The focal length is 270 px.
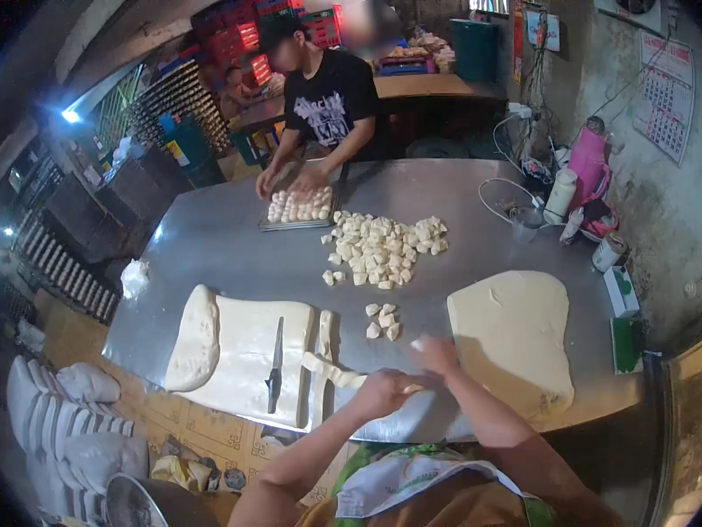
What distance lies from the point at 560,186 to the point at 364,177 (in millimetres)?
930

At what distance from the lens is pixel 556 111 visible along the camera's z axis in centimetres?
83.3

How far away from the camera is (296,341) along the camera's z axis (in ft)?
2.508

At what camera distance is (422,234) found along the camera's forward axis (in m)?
0.884

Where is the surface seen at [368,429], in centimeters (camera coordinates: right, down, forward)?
(4.3, 43.7, 61.3)

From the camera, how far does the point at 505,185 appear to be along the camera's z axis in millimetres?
1030

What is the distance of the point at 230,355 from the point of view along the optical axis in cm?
78.1

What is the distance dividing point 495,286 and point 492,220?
1.314 ft

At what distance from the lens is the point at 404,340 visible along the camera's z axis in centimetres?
72.5

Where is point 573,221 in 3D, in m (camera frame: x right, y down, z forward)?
(0.778, -0.153, 0.701)

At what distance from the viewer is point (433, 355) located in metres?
0.547

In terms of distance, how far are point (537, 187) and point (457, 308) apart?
760 millimetres

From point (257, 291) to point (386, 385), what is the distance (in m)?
0.678

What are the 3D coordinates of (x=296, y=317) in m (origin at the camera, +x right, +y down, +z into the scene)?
(-0.170, 0.167, 0.817)

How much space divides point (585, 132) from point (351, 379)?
1307 mm

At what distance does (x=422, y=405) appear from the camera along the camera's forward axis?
1.979 ft

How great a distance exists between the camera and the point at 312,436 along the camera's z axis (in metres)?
0.395
